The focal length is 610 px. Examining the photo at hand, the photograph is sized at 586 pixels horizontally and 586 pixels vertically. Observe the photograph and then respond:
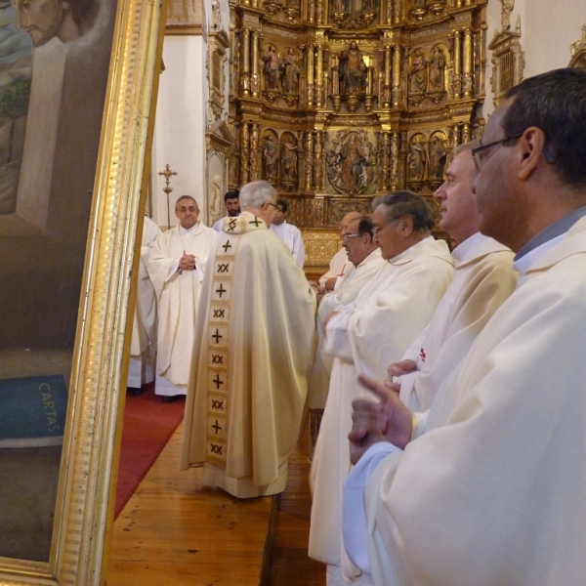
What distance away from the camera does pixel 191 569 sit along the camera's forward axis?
275cm

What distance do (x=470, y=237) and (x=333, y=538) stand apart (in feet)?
5.38

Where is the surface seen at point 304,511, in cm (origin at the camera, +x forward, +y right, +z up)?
(416, 8, -149)

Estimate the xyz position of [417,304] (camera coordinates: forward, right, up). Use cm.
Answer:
(281, 58, -5)

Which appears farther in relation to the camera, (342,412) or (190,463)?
(190,463)

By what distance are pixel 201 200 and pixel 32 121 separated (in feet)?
28.3

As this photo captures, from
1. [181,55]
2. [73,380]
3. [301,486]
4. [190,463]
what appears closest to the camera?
[73,380]

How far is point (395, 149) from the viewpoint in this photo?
14633mm

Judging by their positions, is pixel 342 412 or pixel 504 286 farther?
pixel 342 412

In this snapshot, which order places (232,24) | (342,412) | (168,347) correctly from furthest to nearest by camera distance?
1. (232,24)
2. (168,347)
3. (342,412)

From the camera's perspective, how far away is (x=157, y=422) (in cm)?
535

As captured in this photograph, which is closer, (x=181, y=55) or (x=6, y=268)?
(x=6, y=268)

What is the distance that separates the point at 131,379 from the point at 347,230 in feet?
10.6

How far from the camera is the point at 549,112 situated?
1.20 meters

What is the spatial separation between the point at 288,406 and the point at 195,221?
11.0ft

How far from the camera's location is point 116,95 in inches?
66.6

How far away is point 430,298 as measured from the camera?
2.84 m

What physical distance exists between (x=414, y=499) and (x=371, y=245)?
10.9 ft

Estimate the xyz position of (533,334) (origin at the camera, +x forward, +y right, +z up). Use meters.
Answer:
(1.00, 0.40, -0.07)

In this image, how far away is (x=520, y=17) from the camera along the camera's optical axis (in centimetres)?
1171

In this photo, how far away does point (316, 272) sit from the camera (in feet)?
39.5

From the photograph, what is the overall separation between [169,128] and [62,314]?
29.7 feet

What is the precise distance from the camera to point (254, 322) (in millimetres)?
3721
